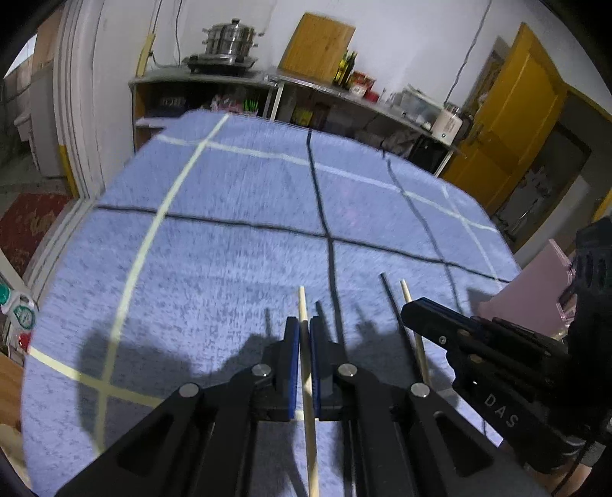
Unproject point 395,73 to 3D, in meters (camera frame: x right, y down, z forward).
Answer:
(0.586, -1.196, 1.036)

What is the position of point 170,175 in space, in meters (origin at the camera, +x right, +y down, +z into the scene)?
(-0.149, -0.098, 0.221)

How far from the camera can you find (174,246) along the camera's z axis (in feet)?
0.562

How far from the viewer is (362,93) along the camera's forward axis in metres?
1.069

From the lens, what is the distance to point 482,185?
1306 mm

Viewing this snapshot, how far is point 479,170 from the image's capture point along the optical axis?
1204 millimetres

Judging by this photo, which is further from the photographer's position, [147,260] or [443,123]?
[443,123]

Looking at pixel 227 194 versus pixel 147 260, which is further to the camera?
pixel 227 194

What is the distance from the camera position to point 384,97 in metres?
1.157

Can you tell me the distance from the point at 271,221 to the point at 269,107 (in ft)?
3.137

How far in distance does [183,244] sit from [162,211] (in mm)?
48

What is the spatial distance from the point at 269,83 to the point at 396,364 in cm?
106.3

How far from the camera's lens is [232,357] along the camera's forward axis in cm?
13.7

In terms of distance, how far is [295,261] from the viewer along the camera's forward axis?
20.0cm

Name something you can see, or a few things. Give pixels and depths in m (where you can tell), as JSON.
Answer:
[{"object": "blue checked cloth", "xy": [229, 214], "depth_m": 0.210}, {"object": "dark thin stick", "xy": [394, 306], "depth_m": 0.203}, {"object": "pale wooden chopstick", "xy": [306, 382]}]

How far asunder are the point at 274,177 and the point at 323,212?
76mm

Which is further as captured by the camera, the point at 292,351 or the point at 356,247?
the point at 356,247

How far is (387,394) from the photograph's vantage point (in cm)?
6.4
